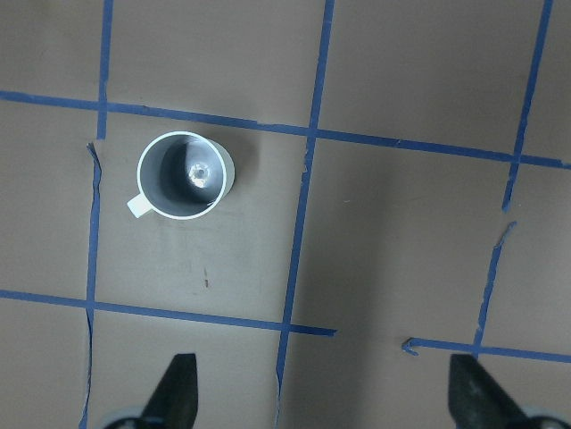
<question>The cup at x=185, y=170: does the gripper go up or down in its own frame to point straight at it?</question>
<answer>up</answer>
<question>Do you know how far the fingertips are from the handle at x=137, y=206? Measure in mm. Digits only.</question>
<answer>374</answer>
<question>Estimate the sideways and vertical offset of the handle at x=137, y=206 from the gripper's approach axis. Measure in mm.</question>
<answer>186 to the left; 35 up</answer>
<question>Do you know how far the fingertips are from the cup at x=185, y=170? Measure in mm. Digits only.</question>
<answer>364</answer>
